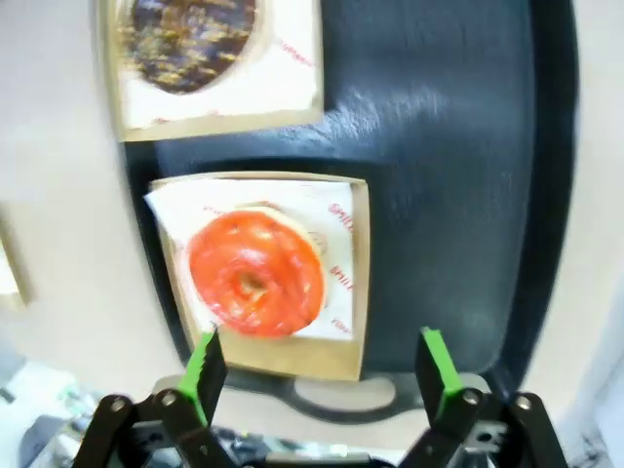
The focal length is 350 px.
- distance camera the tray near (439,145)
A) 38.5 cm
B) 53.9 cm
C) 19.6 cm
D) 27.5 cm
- C
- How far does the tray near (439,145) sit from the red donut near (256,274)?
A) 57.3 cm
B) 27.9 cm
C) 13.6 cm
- C
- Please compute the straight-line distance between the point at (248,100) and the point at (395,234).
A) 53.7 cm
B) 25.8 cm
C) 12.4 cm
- C
